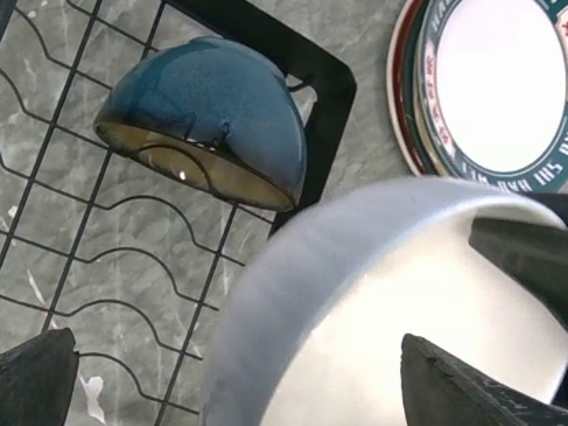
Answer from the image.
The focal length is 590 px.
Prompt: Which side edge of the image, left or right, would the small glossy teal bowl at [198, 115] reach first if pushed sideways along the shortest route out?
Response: left

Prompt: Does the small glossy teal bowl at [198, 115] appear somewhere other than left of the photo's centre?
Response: no

